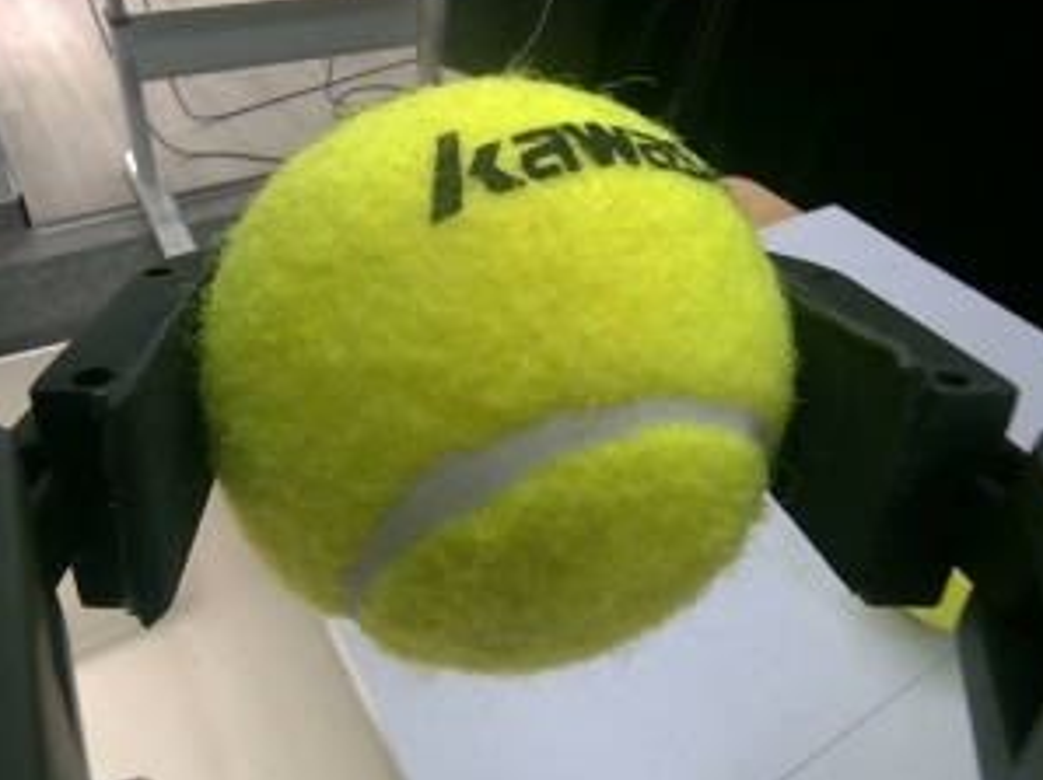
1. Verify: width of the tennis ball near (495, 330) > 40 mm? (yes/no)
yes
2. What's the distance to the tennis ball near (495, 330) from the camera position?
2.9 in
